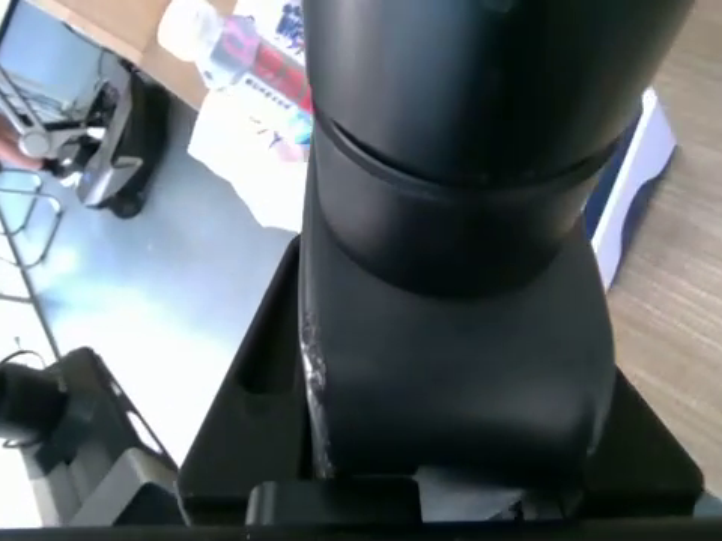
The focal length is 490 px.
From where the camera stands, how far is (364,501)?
0.211 ft

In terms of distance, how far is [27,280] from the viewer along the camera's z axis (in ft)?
9.024

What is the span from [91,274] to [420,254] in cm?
257.3

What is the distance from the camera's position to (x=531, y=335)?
6.7cm

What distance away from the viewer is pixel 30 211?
2944 mm

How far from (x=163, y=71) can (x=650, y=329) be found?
0.736m

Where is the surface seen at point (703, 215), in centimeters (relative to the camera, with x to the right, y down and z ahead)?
(19.8, -3.2, 28.4)

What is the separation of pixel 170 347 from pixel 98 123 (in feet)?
3.220

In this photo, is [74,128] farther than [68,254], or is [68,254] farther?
[68,254]

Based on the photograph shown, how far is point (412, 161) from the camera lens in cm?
5.3

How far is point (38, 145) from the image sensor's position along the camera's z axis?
1.889 m

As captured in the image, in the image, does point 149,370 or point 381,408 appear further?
point 149,370

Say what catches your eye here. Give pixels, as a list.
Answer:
- scanner (629, 166)

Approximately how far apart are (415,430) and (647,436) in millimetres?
40

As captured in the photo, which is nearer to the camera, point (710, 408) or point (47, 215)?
point (710, 408)

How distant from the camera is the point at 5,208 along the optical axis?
3178mm

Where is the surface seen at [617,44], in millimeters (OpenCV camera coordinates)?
(22, -20, 43)

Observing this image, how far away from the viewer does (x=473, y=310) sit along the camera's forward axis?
0.068m
